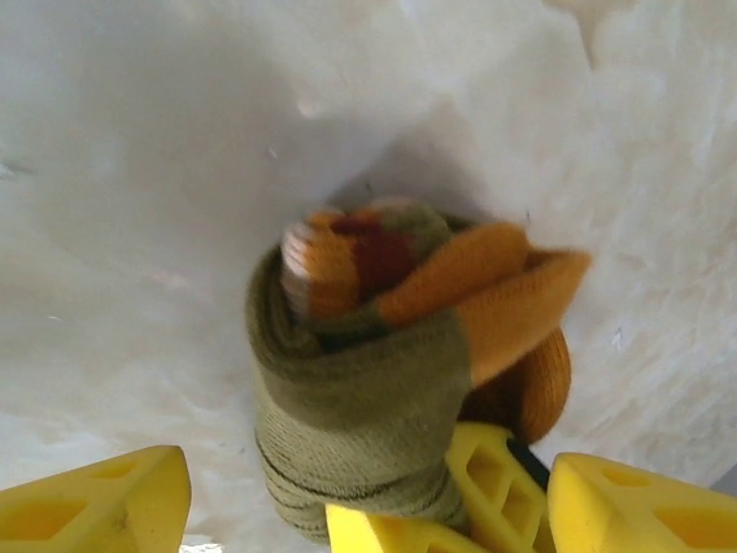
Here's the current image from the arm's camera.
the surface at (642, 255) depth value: 0.197 meters.
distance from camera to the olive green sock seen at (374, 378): 0.094 meters.
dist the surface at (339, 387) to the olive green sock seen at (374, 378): 0.007 meters.
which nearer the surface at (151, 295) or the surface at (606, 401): The surface at (151, 295).
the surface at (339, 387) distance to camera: 0.094 meters.
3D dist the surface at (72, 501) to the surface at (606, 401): 0.255 meters.
